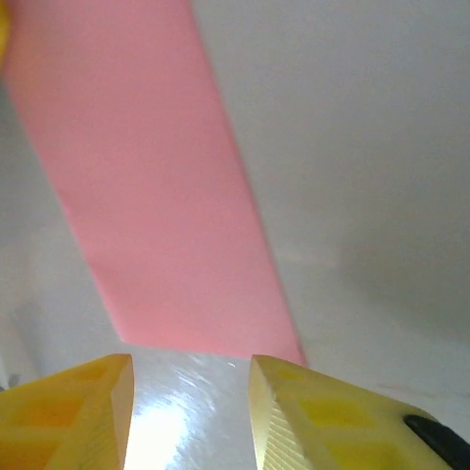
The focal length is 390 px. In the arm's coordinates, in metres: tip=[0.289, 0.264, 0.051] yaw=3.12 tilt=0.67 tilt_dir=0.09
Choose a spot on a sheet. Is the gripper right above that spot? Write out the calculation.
Sheet: at (159, 215)
Spot straight below the gripper: (268, 293)
Offset right in the image ~ -0.044 m
Offset up in the image ~ 0.013 m
Image right, in the arm's axes = (cos(yaw), sin(yaw)) = (cos(3.12), sin(3.12)) = (-1.000, 0.022)
Image up, in the arm's axes = (-sin(yaw), cos(yaw)) = (-0.022, -1.000)
Move = offset right * image right + offset up * image up = -0.044 * (-1.000, 0.022) + 0.013 * (-0.022, -1.000) = (0.044, -0.014) m
Goal = tip + move = (0.289, 0.264) + (0.044, -0.014) = (0.333, 0.250) m
Distance to move = sqrt(0.044**2 + (-0.014)**2) = 0.046 m
Lined up (within 0.02 m)? 0.046 >= 0.02, so no
